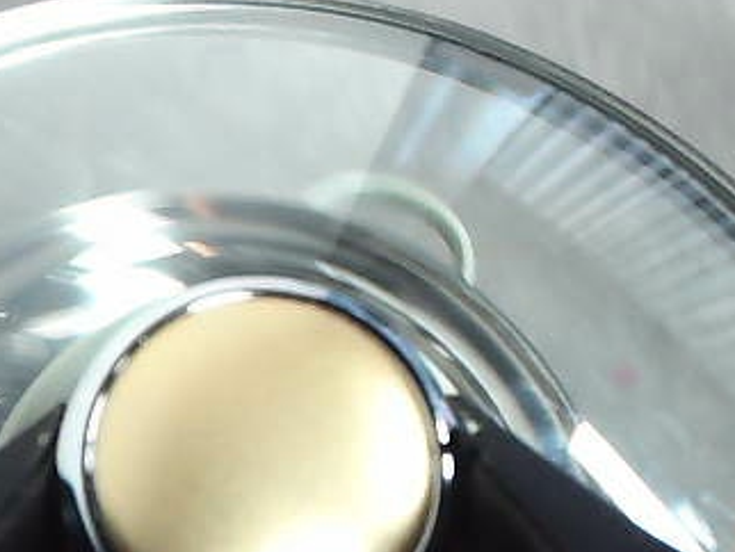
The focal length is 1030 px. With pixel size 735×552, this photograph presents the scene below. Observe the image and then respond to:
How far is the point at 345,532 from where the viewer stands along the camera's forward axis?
102 mm

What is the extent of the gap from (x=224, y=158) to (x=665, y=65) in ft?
1.664

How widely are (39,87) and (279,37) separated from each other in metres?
0.050

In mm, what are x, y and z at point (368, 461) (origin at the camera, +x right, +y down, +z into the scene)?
(0, 19, 106)

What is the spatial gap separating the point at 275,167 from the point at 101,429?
11.1cm

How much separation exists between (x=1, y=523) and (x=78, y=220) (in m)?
0.105

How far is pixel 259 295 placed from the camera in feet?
0.374

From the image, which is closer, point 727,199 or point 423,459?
point 423,459

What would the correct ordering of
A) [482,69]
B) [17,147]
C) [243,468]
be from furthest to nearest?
1. [482,69]
2. [17,147]
3. [243,468]

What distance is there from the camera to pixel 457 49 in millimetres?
213

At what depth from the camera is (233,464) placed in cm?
10.3

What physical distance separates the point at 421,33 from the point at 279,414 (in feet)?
0.411

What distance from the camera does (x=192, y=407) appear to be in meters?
0.106

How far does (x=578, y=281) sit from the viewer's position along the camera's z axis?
21.6 cm

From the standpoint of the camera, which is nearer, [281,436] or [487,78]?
[281,436]

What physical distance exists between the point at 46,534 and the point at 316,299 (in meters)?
0.038

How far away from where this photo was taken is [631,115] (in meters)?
0.211

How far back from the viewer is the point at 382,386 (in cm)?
11.0

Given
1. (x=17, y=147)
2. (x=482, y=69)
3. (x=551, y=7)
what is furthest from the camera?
(x=551, y=7)

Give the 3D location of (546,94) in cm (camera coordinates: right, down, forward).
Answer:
(3.6, -3.7, 21.2)

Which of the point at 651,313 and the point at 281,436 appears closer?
the point at 281,436

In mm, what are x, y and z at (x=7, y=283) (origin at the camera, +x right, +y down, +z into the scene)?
(-66, 2, 185)

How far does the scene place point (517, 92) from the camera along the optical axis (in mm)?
213
